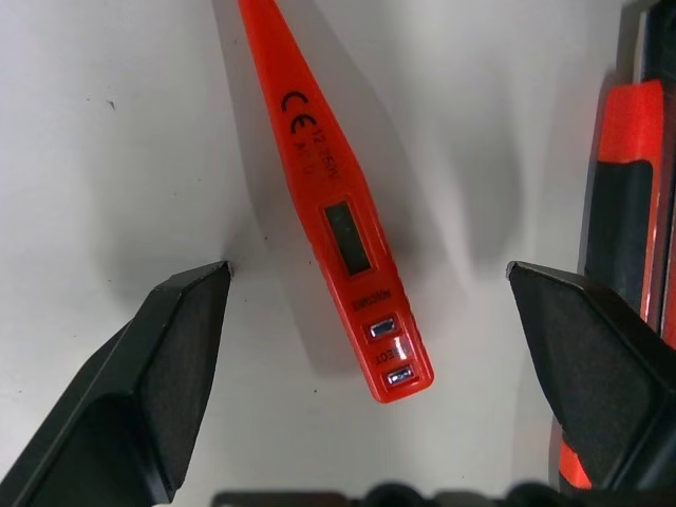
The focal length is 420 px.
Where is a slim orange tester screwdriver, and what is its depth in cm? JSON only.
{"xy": [335, 207], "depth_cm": 9.0}
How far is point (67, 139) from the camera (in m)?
0.089
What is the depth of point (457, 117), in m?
0.099
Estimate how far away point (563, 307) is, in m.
0.081
